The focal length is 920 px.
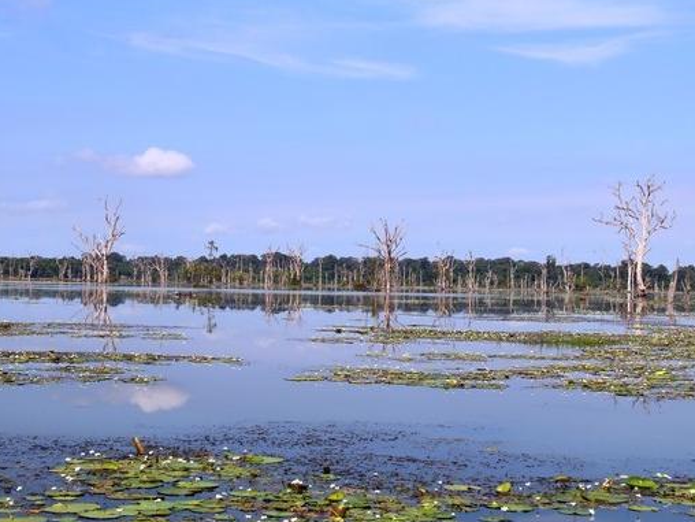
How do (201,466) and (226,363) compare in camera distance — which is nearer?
(201,466)

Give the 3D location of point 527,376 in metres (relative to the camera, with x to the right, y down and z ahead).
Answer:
(3.56, 2.28, 18.32)

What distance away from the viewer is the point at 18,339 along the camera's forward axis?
2364cm

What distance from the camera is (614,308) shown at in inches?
2340

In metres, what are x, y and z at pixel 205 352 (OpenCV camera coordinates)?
(-3.38, 2.19, 21.78)

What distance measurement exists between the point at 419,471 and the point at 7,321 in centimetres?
2505

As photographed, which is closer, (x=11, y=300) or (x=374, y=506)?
(x=374, y=506)

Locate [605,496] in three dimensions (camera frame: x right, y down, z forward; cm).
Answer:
(239, 218, 860)

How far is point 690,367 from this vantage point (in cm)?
2063

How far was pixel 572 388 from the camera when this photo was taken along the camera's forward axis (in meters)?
16.5

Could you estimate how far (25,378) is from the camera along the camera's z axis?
604 inches

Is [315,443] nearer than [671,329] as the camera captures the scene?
Yes

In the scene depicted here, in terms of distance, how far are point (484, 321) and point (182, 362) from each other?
21.9 meters

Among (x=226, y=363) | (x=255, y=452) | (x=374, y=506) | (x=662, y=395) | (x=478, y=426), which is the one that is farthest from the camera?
(x=226, y=363)

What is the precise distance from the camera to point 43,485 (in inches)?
323

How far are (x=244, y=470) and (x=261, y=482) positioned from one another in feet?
1.63

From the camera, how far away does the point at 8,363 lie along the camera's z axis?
57.6 ft

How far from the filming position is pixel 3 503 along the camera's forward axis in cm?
751

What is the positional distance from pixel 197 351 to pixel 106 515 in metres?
15.0

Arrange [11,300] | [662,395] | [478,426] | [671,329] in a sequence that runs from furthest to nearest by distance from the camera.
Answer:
1. [11,300]
2. [671,329]
3. [662,395]
4. [478,426]

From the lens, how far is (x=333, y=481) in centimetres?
887

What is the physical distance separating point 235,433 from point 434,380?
20.8ft

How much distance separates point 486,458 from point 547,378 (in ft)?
25.8
